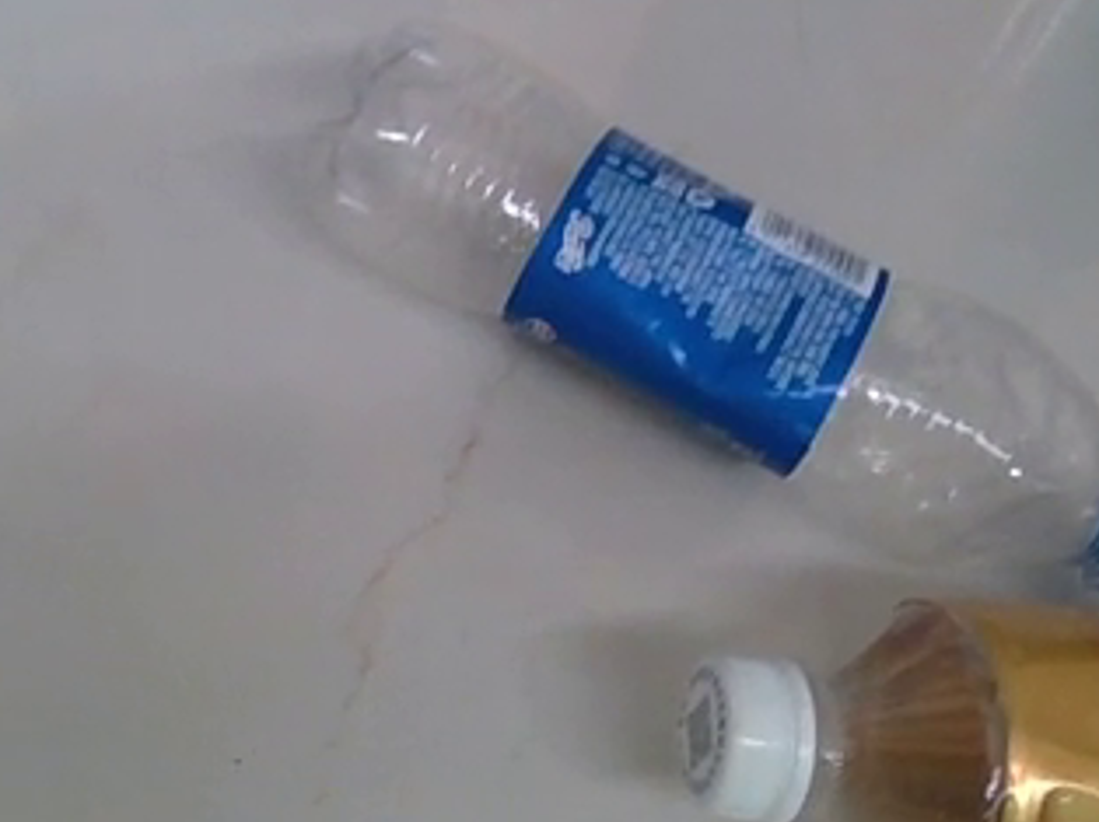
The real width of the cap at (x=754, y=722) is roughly 2.6 cm.
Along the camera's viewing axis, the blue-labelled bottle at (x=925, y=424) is 30.5 cm out.
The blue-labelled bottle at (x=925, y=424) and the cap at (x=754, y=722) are 8.9 cm apart.
